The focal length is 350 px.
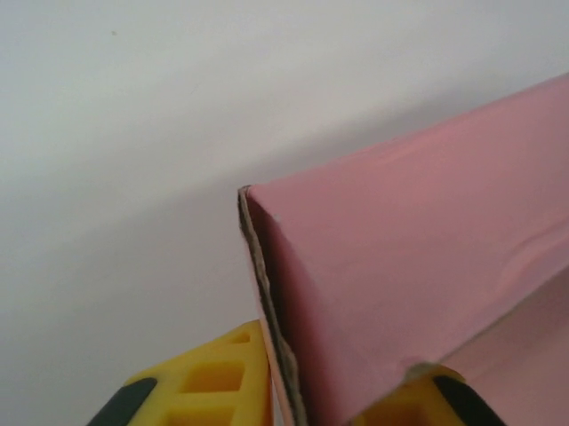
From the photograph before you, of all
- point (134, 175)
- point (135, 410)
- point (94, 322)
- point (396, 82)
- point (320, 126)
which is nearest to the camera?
point (135, 410)

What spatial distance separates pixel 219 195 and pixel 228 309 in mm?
55

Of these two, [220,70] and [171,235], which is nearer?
[171,235]

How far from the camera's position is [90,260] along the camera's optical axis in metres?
0.148

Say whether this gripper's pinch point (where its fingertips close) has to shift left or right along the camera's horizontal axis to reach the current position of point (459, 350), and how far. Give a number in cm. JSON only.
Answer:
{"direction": "right", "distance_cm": 7.0}

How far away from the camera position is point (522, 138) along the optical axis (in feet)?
0.648

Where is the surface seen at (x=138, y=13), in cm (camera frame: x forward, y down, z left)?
(22.9, -13.3, 9.5)

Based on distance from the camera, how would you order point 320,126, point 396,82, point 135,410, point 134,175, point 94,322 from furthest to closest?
1. point 396,82
2. point 320,126
3. point 134,175
4. point 94,322
5. point 135,410

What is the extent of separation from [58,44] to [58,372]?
7.44 inches

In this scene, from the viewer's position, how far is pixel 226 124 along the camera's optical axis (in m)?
0.189

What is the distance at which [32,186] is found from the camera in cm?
16.3

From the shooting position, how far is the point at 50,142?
0.176m

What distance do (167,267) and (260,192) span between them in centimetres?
5.4

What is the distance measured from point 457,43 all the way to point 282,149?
0.156m

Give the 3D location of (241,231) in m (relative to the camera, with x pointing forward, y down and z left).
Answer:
(0.159, 0.008, 0.018)

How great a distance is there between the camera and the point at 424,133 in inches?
7.73

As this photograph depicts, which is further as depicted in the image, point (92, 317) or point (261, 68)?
point (261, 68)

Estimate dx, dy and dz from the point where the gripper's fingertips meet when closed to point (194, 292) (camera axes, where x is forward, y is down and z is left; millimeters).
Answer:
(52, -1, 38)

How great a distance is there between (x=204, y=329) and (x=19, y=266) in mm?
83

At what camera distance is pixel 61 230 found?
0.505 ft

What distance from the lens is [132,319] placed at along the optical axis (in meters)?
0.138

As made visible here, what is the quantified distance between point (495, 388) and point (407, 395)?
10.6cm

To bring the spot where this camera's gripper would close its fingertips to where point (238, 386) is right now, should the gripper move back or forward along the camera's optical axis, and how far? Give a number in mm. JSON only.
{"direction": "back", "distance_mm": 28}

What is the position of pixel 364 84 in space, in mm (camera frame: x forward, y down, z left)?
(212, -78, -51)

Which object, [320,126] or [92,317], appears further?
[320,126]

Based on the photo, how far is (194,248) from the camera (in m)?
0.154

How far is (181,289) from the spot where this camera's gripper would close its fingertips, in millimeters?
68
